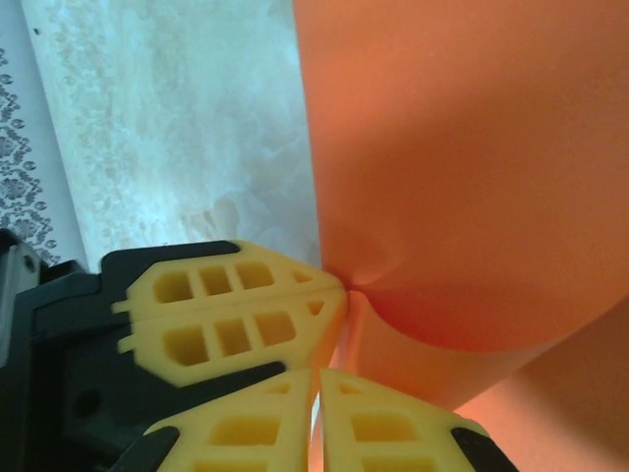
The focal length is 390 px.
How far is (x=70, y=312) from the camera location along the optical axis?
0.294 ft

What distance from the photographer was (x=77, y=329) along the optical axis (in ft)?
0.284

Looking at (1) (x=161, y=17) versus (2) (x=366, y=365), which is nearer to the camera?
(2) (x=366, y=365)

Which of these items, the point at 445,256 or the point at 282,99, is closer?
the point at 445,256

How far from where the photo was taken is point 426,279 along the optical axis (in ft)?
0.334

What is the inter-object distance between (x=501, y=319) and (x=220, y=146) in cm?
13.5

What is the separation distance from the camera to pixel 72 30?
33.7 cm

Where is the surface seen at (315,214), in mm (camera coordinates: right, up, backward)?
(0, 9, -133)

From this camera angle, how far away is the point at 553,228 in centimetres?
7.6

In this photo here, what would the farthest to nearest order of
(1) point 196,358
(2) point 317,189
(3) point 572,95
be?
(2) point 317,189 > (1) point 196,358 > (3) point 572,95

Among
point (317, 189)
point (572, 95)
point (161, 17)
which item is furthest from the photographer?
point (161, 17)

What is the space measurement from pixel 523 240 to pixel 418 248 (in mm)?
27

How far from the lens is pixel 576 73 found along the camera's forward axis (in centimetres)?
6.7

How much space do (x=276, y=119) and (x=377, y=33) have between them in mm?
50

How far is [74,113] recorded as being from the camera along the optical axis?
1.355ft

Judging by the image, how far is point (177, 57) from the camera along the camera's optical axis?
0.187 m

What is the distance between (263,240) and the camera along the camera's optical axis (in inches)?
6.42

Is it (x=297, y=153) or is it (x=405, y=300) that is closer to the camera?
(x=405, y=300)

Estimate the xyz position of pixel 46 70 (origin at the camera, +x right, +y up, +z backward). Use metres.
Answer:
(-0.341, 0.216, -0.485)

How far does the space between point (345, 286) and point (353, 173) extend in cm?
3.7

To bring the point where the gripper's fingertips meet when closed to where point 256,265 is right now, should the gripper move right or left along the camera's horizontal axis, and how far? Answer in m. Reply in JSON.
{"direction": "left", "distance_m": 0.018}

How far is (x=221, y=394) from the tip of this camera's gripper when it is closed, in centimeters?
2.3

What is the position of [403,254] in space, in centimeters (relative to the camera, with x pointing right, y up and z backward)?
(2.4, -0.4, -10.6)

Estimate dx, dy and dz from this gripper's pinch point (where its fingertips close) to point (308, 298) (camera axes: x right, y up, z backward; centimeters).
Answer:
(-0.3, 1.9, -1.6)

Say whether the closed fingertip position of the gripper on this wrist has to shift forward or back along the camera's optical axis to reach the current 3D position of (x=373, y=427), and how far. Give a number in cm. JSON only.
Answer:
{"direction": "back", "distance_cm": 2.2}

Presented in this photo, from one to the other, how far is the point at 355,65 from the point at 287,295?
0.066 metres
